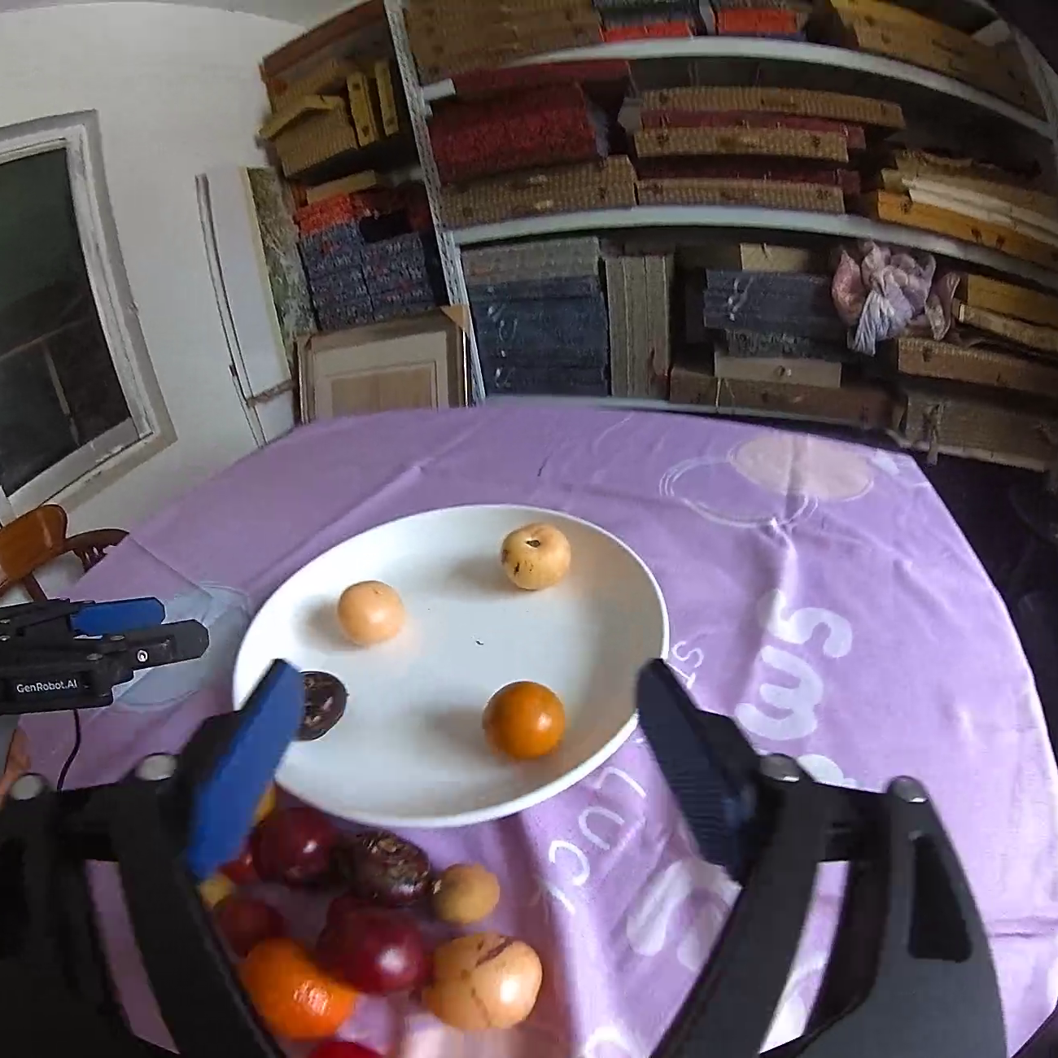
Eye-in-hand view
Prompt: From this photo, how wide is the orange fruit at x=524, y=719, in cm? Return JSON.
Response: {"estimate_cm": 3.7}

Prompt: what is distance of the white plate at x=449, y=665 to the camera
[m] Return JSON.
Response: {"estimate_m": 0.290}

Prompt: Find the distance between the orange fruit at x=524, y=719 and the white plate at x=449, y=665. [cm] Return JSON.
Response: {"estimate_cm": 8.9}

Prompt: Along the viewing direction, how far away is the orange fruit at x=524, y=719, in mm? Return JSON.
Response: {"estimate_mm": 208}

